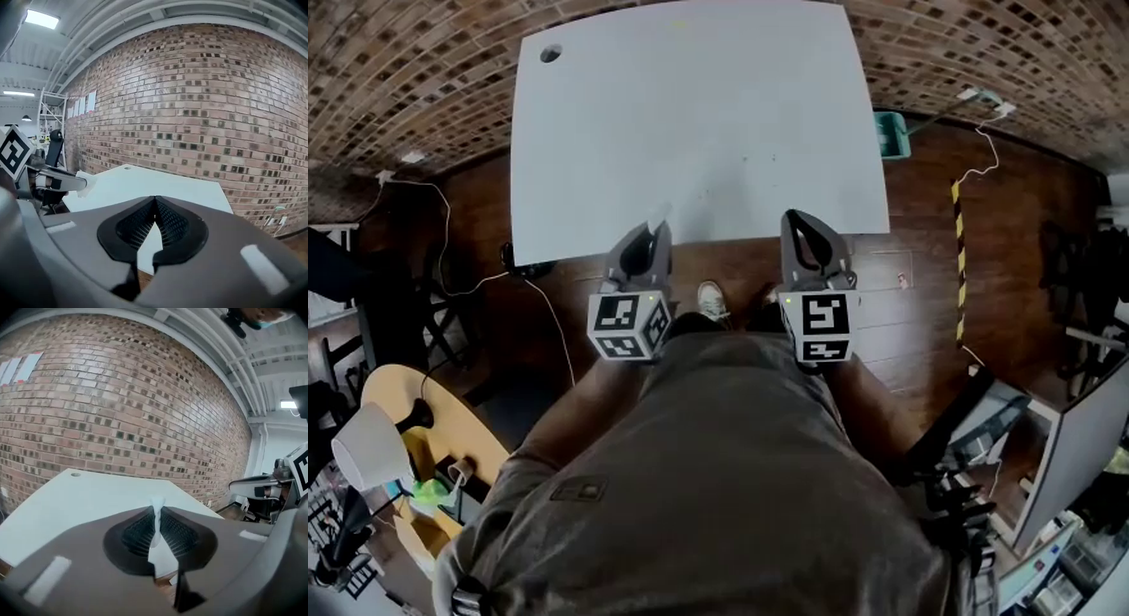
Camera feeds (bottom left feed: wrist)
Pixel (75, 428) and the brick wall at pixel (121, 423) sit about thirty-one centimetres from each other.
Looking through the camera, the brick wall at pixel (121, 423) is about fifty-eight centimetres away.
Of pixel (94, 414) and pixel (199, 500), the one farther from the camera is pixel (199, 500).
